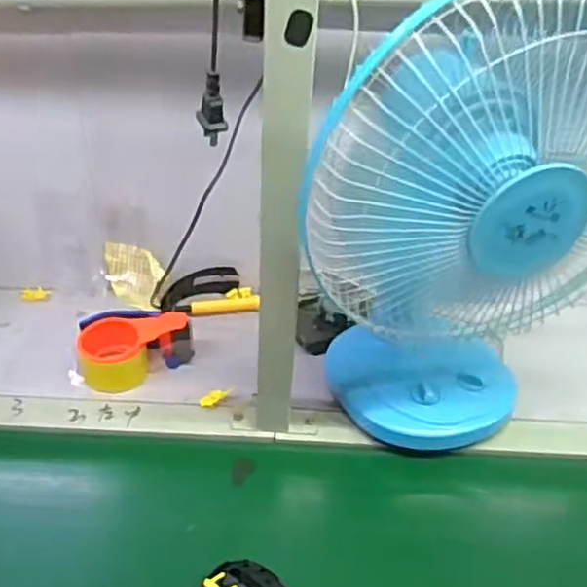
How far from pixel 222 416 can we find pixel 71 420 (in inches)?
7.05

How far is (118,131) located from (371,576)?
625 millimetres

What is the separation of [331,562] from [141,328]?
36.6 centimetres

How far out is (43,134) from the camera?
2.839 feet

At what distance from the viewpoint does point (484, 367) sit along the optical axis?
31.18 inches

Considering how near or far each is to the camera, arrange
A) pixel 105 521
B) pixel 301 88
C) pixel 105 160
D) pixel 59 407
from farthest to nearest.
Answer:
pixel 105 160 → pixel 59 407 → pixel 105 521 → pixel 301 88

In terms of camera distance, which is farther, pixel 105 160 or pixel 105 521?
pixel 105 160

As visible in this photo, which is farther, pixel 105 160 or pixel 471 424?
pixel 105 160

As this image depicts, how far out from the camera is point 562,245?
595 millimetres

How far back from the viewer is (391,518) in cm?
79.4

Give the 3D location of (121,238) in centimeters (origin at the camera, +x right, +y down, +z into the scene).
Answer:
(-24.0, -6.8, 93.4)

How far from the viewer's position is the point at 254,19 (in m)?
0.53

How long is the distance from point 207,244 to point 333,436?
33.2 cm

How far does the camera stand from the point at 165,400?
791 millimetres

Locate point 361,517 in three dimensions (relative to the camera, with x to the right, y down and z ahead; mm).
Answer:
(82, 276, 792)

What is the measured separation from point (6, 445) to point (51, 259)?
1.067 ft

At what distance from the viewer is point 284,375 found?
706 millimetres

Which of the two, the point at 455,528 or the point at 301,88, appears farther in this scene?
the point at 455,528

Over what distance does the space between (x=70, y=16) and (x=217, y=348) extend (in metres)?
0.41

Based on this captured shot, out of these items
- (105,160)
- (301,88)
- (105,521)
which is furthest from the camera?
(105,160)

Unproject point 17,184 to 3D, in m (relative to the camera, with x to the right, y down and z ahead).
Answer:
(-0.373, -0.139, 0.909)

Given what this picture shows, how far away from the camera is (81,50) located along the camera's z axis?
31.73 inches

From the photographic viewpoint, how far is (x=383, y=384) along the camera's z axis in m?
0.77
